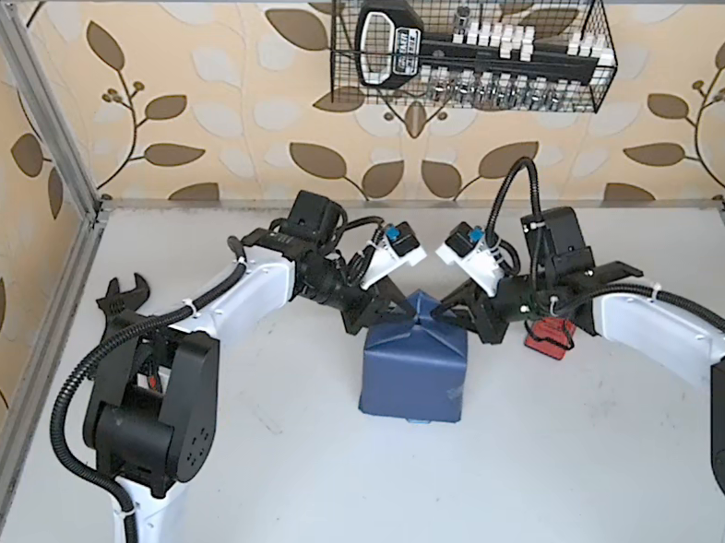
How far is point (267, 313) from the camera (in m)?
0.70
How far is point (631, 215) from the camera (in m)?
1.22
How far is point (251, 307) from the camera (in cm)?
64.4
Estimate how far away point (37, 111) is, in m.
1.08
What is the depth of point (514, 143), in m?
1.16
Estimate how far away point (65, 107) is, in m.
1.11
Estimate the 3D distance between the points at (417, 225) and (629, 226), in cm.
54.5
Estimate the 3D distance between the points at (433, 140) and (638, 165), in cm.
36.8
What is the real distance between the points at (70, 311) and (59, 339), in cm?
5.2
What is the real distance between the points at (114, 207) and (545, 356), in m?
0.81
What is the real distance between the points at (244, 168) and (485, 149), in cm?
42.3
